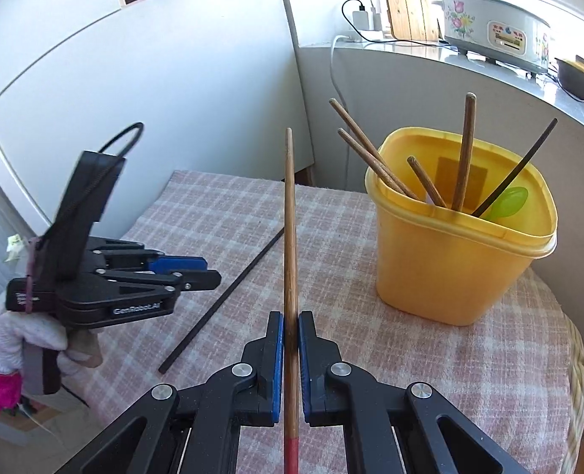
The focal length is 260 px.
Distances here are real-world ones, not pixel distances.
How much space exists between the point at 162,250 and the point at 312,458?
32.6cm

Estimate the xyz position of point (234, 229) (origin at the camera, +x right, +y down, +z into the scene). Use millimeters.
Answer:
(-78, -11, 347)

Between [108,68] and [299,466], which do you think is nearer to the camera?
[299,466]

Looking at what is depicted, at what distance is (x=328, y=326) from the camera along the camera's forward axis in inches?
9.16

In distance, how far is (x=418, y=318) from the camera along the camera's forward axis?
21.9cm

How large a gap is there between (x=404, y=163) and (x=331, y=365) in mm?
188

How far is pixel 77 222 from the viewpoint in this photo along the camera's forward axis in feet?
0.340

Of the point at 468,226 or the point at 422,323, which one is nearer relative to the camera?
the point at 468,226

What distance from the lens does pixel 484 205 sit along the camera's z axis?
0.555 ft

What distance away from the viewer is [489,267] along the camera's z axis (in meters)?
0.129

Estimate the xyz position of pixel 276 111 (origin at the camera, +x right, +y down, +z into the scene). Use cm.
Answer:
(-3.3, -28.0, 53.2)

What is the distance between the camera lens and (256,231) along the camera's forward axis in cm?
33.7

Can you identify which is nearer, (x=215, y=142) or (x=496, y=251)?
(x=496, y=251)

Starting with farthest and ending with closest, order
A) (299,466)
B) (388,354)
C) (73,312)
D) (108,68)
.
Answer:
(108,68)
(388,354)
(299,466)
(73,312)

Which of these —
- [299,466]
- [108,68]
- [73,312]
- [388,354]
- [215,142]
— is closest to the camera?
[73,312]

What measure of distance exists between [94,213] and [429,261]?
0.205 meters

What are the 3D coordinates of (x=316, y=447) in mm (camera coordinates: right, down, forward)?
(20, 166, 156)

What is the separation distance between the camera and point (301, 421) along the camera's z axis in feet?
0.569

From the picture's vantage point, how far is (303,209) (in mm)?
350

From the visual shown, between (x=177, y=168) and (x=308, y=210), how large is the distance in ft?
0.990

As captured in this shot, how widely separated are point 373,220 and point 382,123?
20.5 cm

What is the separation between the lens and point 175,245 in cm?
34.8

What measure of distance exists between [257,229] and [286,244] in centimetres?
20.3
